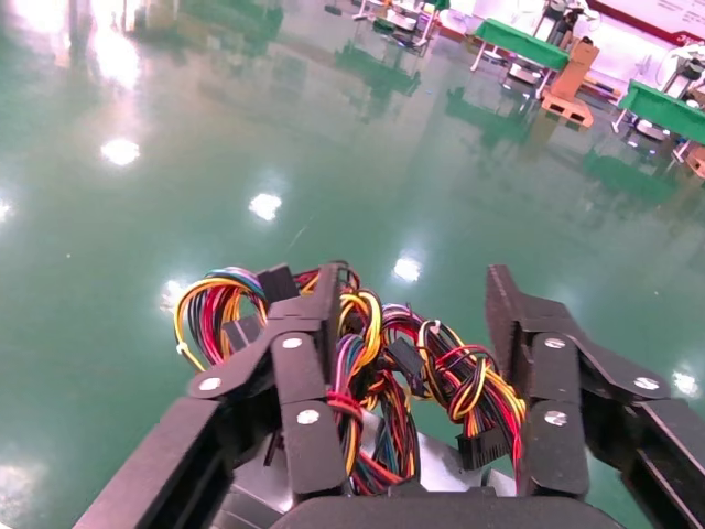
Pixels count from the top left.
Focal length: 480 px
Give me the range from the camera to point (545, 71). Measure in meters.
approx. 5.948 m

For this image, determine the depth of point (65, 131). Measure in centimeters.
approx. 216.6 cm

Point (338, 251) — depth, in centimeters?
approx. 203.4 cm

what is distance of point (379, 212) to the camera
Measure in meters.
approx. 2.387 m

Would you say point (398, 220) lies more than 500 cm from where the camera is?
no

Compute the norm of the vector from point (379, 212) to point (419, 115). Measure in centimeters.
approx. 169.4 cm

